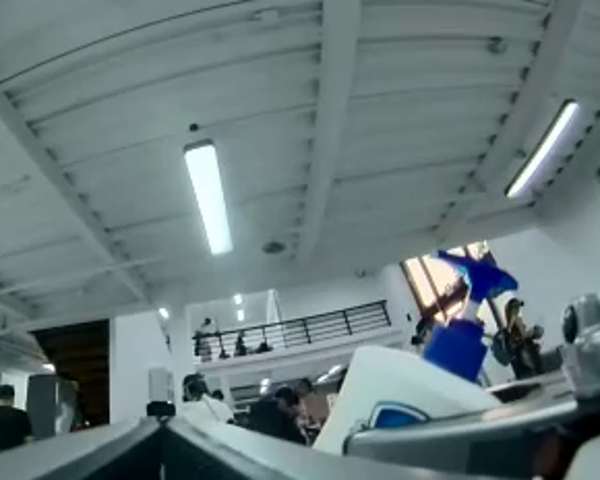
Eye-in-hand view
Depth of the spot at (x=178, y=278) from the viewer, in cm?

339.0

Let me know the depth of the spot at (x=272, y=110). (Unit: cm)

198.0

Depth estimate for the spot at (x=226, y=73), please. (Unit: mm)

1647

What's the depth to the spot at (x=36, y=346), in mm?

3541

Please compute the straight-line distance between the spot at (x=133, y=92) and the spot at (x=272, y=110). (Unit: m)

0.870

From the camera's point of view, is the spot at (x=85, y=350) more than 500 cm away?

no

